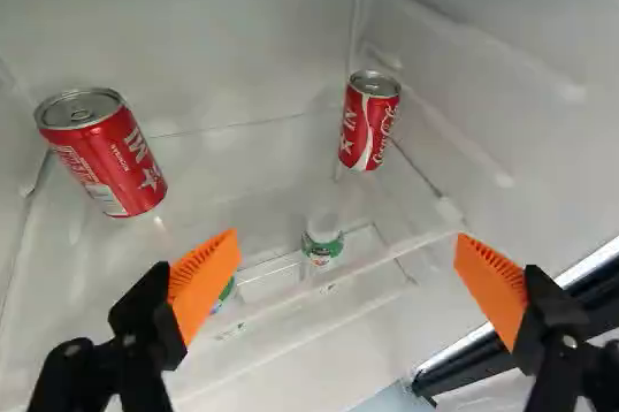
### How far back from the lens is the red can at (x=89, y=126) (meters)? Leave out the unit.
0.185

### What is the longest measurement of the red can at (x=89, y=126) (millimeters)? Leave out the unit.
108

